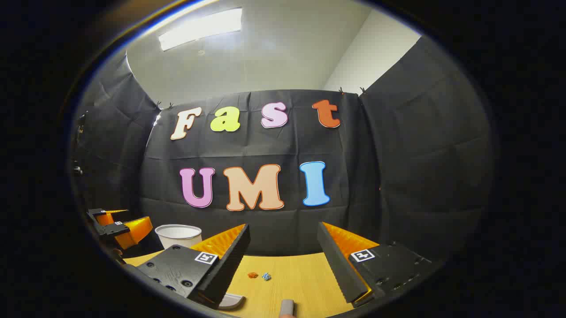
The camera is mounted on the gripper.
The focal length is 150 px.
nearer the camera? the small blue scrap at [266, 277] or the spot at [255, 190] small blue scrap at [266, 277]
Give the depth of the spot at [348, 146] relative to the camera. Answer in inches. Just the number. 29.9
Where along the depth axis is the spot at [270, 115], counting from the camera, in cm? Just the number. 80.2
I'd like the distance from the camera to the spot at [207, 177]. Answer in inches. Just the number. 29.1
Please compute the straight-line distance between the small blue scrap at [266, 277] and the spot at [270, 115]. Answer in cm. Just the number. 94.6
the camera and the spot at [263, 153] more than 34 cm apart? yes
